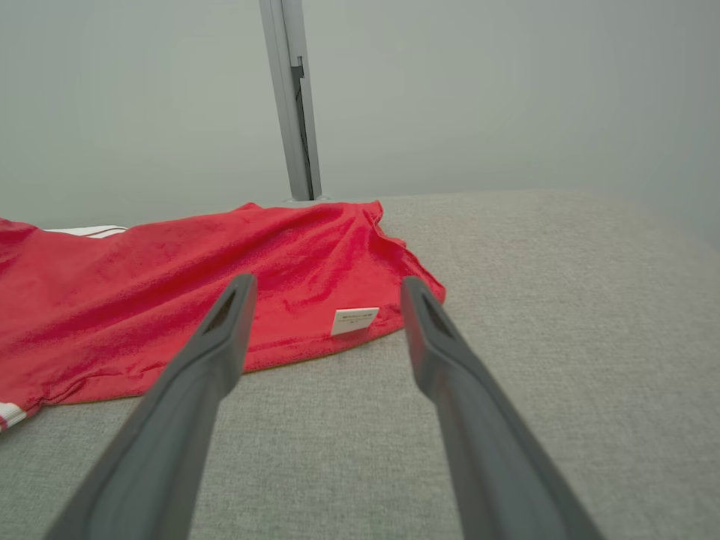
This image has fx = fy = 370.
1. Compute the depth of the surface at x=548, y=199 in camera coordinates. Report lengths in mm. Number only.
422
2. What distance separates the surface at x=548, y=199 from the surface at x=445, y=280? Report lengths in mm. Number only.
216
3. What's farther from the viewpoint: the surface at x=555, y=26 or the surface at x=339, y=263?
surface at x=555, y=26
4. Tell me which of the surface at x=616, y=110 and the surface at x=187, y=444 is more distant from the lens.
surface at x=616, y=110
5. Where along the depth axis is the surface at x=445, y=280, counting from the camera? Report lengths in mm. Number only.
288
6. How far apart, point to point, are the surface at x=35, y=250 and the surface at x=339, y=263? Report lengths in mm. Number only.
284
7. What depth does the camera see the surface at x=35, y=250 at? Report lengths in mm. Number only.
309
